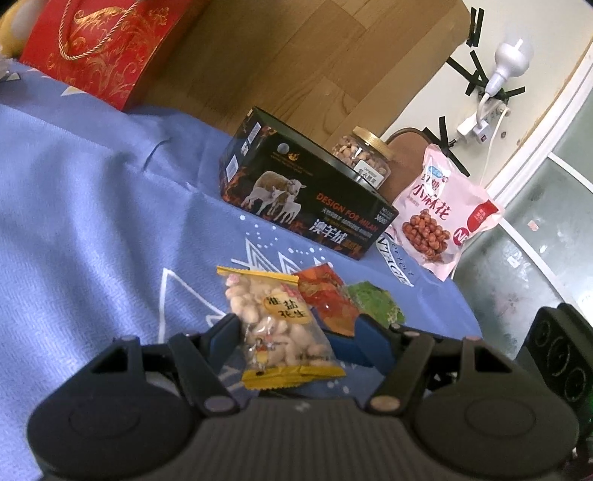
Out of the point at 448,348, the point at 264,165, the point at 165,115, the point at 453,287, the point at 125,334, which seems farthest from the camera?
the point at 453,287

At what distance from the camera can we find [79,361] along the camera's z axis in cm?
8.2

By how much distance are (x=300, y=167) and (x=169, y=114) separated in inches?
9.03

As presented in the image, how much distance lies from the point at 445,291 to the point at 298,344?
0.496 m

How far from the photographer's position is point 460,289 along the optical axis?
2.272 feet

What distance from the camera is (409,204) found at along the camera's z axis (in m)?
0.569

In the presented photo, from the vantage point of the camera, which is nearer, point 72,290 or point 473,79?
point 72,290

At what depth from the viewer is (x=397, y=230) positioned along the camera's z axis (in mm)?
592

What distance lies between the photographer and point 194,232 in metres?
0.196

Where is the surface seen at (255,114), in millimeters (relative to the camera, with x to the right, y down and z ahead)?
(-46, -140, 286)

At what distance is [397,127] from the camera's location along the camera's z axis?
20.68 inches

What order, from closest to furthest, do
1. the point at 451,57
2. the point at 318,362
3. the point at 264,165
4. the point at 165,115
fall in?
1. the point at 318,362
2. the point at 264,165
3. the point at 165,115
4. the point at 451,57

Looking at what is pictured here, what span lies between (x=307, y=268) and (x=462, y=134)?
0.520 meters

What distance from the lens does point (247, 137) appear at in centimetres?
26.6

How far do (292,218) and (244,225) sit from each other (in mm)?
66

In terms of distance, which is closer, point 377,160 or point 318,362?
point 318,362

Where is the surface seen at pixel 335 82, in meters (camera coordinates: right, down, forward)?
(0.067, -0.281, 0.438)

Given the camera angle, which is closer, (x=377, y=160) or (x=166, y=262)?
(x=166, y=262)

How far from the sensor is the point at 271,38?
1.194ft

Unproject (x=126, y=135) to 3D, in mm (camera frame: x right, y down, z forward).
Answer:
(-168, -106, 228)

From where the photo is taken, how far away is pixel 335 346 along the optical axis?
0.541ft

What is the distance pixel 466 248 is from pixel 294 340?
772 millimetres

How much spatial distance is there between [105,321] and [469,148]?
762 mm
